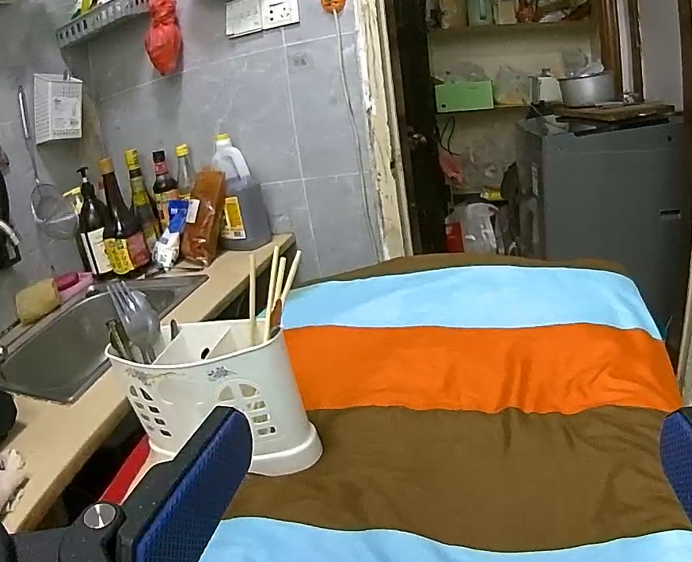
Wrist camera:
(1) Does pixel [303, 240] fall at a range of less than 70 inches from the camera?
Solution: Yes
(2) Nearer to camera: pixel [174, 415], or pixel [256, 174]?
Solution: Pixel [174, 415]
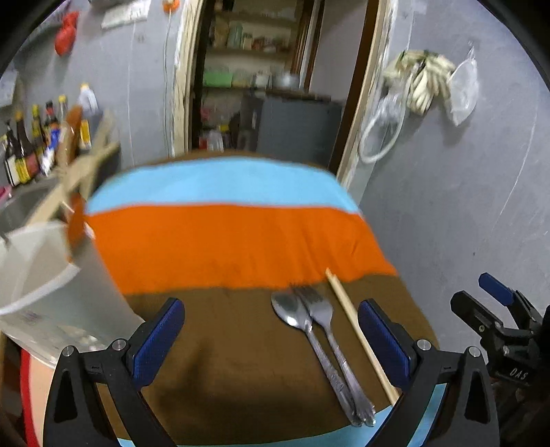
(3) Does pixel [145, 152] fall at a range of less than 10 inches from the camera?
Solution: No
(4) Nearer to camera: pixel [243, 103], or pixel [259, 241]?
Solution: Pixel [259, 241]
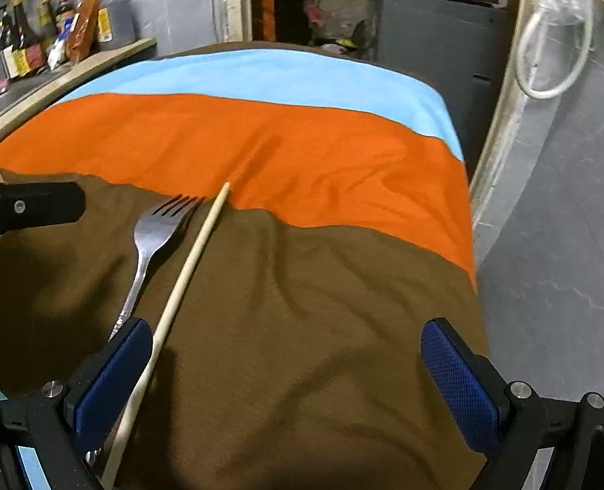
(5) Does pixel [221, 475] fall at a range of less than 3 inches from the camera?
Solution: No
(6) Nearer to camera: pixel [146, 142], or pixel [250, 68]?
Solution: Pixel [146, 142]
